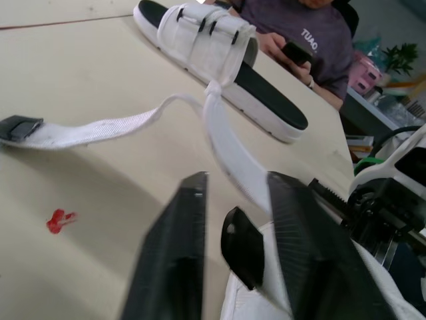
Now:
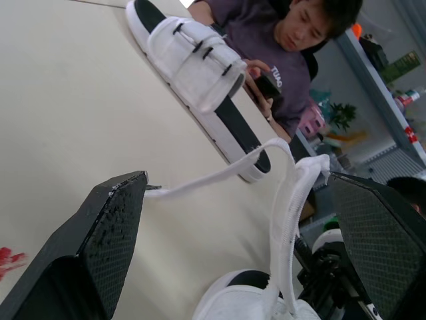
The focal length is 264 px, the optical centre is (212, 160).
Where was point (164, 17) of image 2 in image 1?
[167, 9]
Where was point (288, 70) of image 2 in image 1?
[320, 27]
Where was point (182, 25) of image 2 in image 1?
[183, 9]
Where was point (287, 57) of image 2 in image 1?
[317, 15]
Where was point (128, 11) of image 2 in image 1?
[135, 15]
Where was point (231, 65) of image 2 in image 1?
[239, 32]
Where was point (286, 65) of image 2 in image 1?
[318, 24]
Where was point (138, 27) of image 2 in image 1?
[146, 26]
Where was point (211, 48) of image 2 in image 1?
[215, 22]
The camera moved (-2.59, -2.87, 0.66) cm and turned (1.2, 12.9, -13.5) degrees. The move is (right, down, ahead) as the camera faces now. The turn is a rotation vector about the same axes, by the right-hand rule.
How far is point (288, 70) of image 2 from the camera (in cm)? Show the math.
Same point in image 1: (320, 27)
Lens distortion: small
With the camera's turn undone = (320, 27) rotated by (-1.2, -12.9, 13.5) degrees = (280, 63)
Shift in x = 280 - 288 = -8 px, too small to triangulate
Estimated depth ≈ 100.2 cm
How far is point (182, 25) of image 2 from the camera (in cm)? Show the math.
Same point in image 1: (183, 9)
Lens distortion: small
With the camera's turn undone = (183, 9) rotated by (-1.2, -12.9, 13.5) degrees = (159, 1)
Shift in y = 1 - 25 = -24 px
Pixels from centre = 1 - 160 = -159 px
Depth = (focal length * move down - pixels from centre * move ahead) / shift = (264 * (-2.87) - (-159) * 0.66) / (-24) = (-757.68 - (-104.94)) / (-24) = -652.74 / (-24) = 27.2 cm
